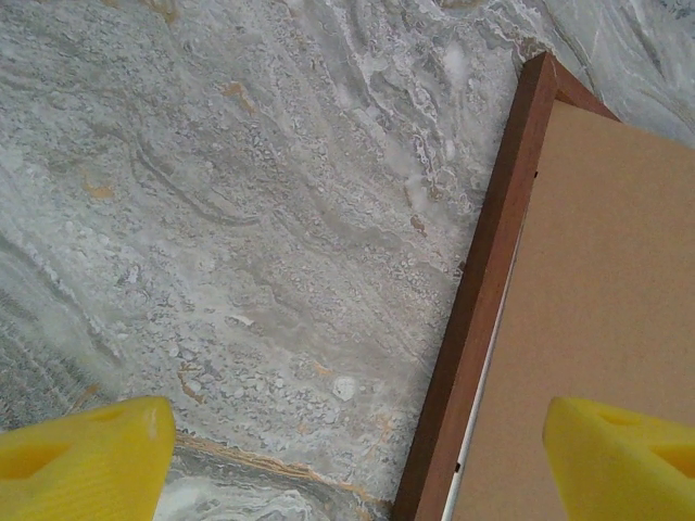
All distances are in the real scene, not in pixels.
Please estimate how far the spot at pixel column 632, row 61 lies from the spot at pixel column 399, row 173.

Close to 0.23 m.

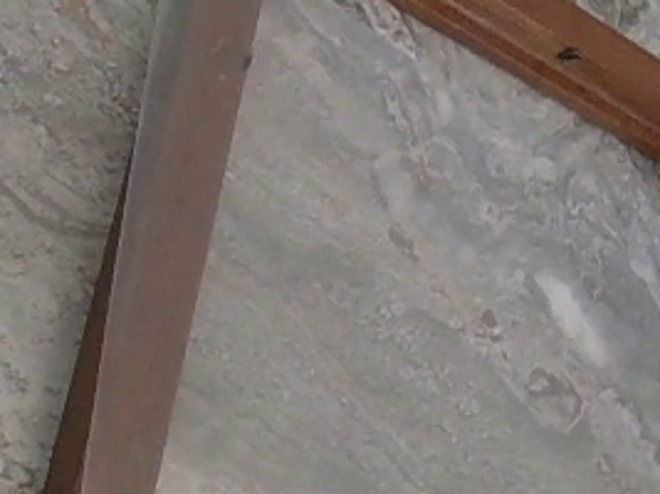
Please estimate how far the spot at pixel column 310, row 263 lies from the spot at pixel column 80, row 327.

Close to 0.06 m.

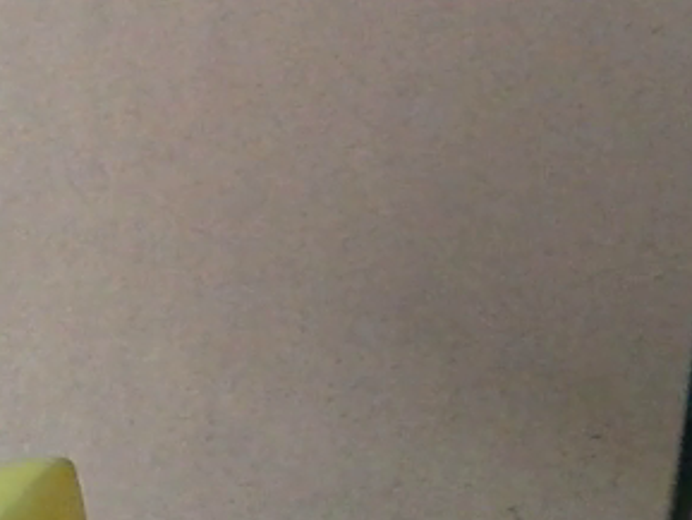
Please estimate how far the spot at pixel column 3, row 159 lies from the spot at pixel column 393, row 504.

Close to 0.09 m.

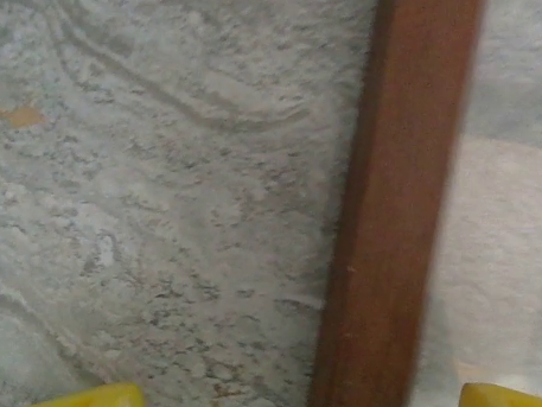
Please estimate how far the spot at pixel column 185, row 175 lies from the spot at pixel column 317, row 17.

Close to 0.04 m.

